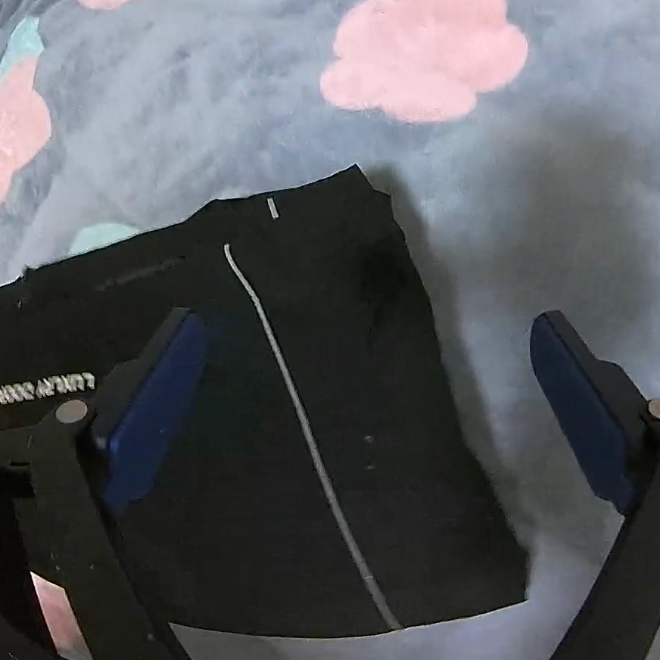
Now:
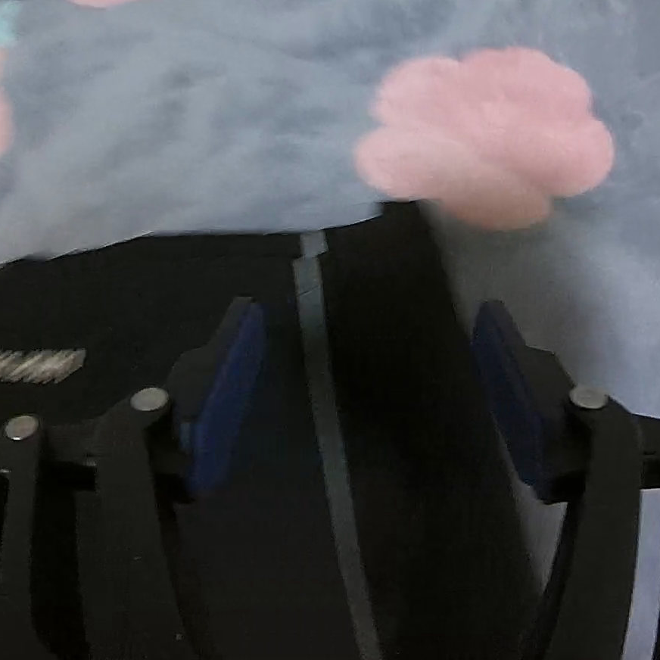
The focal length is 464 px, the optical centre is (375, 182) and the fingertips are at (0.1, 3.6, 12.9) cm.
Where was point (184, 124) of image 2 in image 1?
[189, 85]
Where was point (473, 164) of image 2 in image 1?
[410, 75]
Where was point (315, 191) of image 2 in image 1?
[292, 113]
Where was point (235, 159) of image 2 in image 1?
[231, 103]
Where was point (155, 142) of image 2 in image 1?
[169, 104]
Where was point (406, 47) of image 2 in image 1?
out of view
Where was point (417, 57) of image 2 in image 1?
[364, 0]
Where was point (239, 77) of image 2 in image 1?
[227, 41]
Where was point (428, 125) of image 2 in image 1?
[374, 51]
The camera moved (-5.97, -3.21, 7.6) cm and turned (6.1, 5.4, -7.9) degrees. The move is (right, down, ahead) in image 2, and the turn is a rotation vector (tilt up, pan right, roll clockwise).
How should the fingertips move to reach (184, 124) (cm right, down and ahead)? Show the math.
In image 1: (189, 85)
Lens distortion: too large to triangulate
Estimated depth: about 32.9 cm
Right of the camera: about -14.6 cm
Down from the camera: about -4.4 cm
From the fingertips = (right, down, depth) - fingertips = (-14.6, -4.4, 32.9) - (0.1, 3.6, 12.9) = (-14.7, -8.0, 20.0) cm
If I closed now, would that point be between the fingertips? no
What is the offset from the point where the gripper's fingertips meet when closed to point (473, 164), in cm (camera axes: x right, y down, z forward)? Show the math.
In image 1: (410, 75)
Lens distortion: small
With the camera's turn undone = (410, 75) rotated by (-6.1, -5.4, 7.9) degrees = (377, 129)
Parallax in x = 377 - 473 = -96 px
Pixels from centre = 377 - 375 = 2 px
Depth = (focal length * move right - pixels from centre * move ahead) / parallax = (464 * (-5.97) - 2 * 7.6) / (-96) = (-2770.08 - 15.2) / (-96) = -2785.28 / (-96) = 29.0 cm
Right of the camera = (x - centre x) * depth / focal length = (473 - 375) * 29.0 / 464 = 6.1 cm
Down from the camera = (y - centre y) * depth / focal length = (164 - 182) * 29.0 / 464 = -1.1 cm
From the fingertips = (right, down, depth) - fingertips = (6.1, -1.1, 29.0) - (0.1, 3.6, 12.9) = (6.0, -4.7, 16.1) cm
If I closed now, would that point be between the fingertips? no
